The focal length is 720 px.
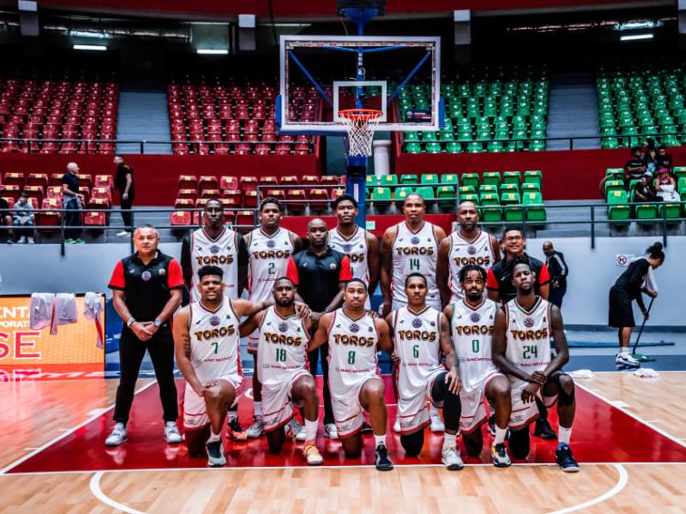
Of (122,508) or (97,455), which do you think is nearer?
(122,508)

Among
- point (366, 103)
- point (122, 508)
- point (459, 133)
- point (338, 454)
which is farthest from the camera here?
point (459, 133)

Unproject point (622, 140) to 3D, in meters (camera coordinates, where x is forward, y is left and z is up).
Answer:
(16.09, -6.32, 2.63)

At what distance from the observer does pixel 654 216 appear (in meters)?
12.1

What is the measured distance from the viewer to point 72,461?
4975 millimetres

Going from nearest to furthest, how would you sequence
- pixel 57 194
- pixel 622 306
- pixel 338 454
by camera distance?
pixel 338 454 < pixel 622 306 < pixel 57 194

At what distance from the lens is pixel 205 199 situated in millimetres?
13041

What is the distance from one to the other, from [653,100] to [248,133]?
10.2m

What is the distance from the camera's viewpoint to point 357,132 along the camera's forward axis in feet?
31.3

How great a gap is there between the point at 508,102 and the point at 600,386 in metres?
12.8

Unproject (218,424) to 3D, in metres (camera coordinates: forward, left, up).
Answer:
(4.85, 0.84, -1.13)

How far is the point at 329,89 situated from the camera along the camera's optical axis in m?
16.5

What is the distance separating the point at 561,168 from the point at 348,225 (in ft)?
35.9

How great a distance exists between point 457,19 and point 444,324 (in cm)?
1580

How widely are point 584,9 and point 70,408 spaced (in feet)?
56.4

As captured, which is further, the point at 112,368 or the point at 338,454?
the point at 112,368

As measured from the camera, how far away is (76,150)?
687 inches

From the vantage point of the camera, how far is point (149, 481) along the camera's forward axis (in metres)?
4.48

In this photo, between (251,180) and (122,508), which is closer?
(122,508)

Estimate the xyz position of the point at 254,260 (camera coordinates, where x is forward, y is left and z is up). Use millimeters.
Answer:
(6002, 739, -30)

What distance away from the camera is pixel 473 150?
1647cm

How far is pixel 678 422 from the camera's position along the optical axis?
5.81 m

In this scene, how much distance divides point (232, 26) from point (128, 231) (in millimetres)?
12028
